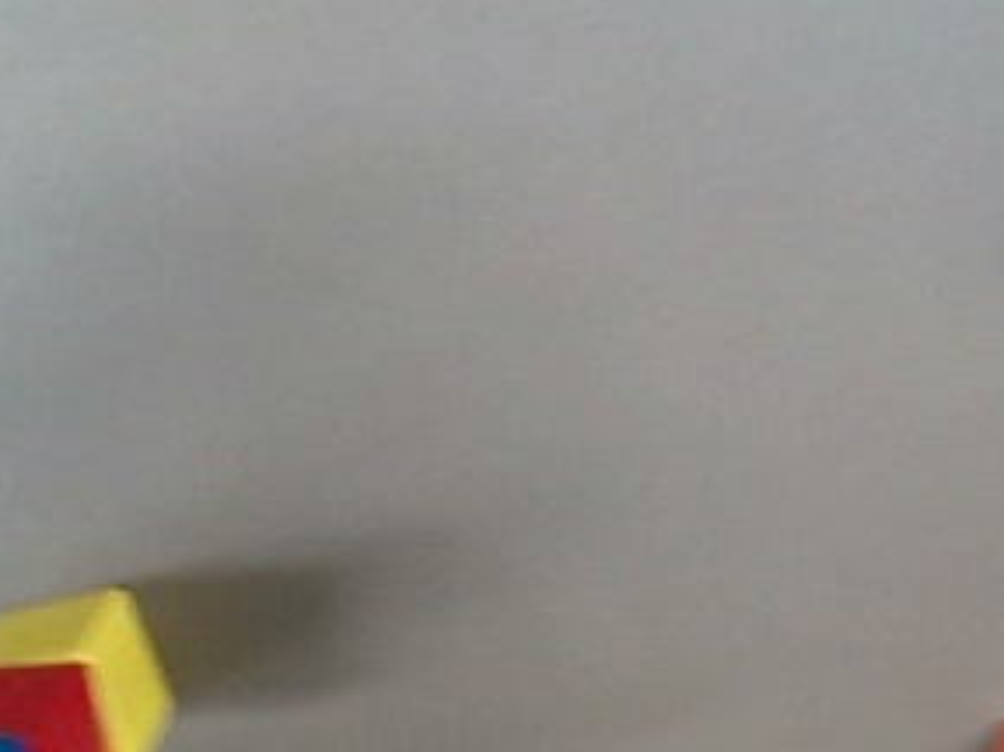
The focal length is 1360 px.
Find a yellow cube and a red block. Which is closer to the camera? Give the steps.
Yellow cube: at (89, 627), depth ≈ 44.5 cm
Red block: at (36, 704), depth ≈ 40.2 cm
Comparison: 40.2 < 44.5
Closer: red block
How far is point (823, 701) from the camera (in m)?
0.50
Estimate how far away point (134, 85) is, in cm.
40.4
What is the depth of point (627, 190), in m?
0.42
